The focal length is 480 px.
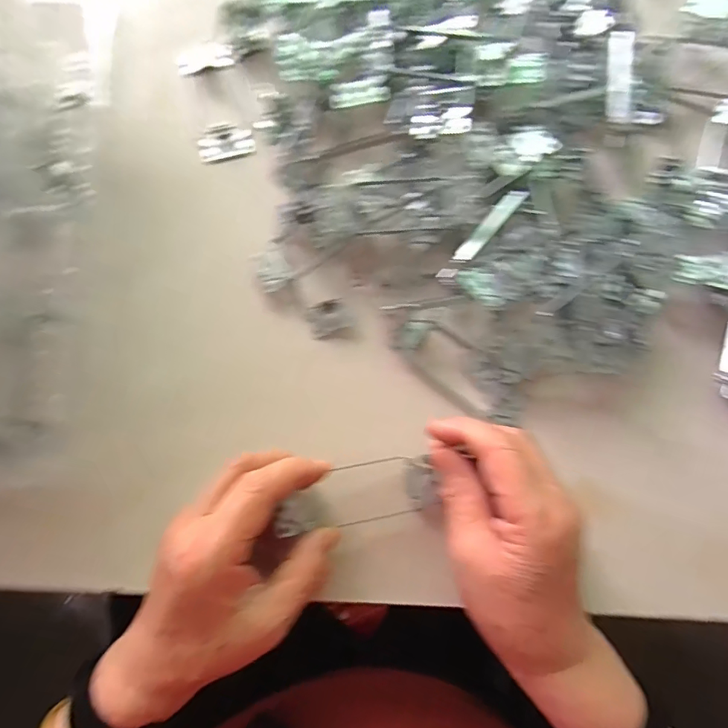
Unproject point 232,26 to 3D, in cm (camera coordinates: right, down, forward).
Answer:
(-10.5, -26.8, 40.3)

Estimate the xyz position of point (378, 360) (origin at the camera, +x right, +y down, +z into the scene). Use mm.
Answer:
(11, -2, 344)

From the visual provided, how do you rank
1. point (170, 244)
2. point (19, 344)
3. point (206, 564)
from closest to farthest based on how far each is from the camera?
point (206, 564)
point (19, 344)
point (170, 244)

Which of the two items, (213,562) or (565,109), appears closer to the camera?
(213,562)

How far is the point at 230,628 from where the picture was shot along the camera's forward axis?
0.793 feet

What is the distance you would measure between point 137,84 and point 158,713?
41.7 centimetres

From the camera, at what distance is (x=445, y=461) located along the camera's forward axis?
0.934 feet

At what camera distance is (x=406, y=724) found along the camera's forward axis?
1.149ft

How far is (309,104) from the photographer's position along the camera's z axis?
1.219 feet

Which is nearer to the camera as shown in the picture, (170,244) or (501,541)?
(501,541)

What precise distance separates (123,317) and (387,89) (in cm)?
25.2

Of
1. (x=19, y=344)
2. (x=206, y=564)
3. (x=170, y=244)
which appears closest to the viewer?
(x=206, y=564)

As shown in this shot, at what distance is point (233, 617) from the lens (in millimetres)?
242

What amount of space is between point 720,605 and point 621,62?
381 mm

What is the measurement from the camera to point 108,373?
0.333 m

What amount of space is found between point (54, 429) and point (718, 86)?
1.796 ft

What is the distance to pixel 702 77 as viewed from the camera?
0.382 meters

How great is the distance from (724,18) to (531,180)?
0.209 m

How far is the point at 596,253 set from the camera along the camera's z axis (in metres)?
0.319

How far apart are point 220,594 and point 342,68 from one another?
14.29 inches

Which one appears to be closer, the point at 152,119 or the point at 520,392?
the point at 520,392

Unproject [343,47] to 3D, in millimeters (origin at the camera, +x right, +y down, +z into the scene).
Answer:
(-14, -232, 370)

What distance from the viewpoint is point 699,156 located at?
373mm
